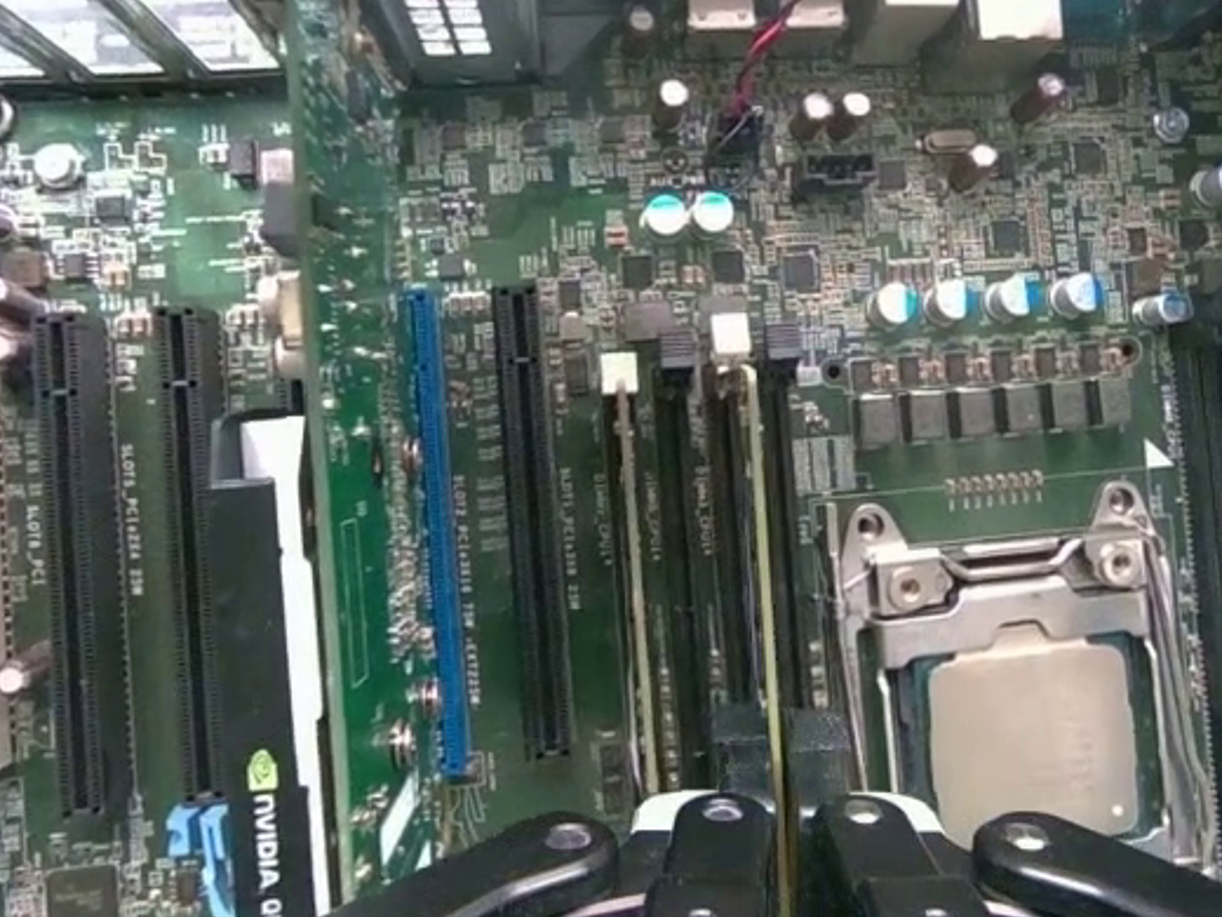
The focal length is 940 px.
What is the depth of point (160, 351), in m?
0.170
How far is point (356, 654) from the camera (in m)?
0.119
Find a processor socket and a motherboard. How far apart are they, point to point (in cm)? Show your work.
Processor socket: at (1014, 685), depth ≈ 18.8 cm
Motherboard: at (555, 217), depth ≈ 18.8 cm
Gap across the image ≈ 13.3 cm
Depth gap = 18.8 − 18.8 = 0.0 cm
Total distance = √(gap across the image² + depth gap²) = √(13.3² + 0.0²) = 13.3 cm
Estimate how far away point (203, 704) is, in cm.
16.9
